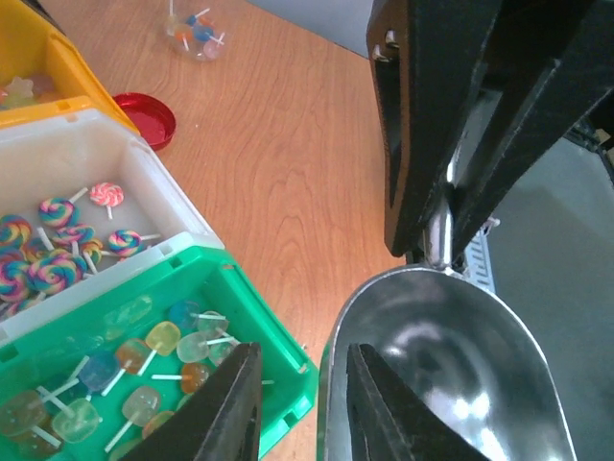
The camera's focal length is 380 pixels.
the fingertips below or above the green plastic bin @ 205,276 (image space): below
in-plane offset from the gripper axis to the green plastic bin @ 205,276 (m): 0.074 to the left; 0.074 down
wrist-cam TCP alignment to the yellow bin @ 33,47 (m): 0.226 to the left; 0.081 up
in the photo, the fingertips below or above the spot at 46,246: below
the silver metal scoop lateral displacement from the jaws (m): 0.044 to the right
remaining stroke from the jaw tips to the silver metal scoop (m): 0.019
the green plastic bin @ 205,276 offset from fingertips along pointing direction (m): 0.165
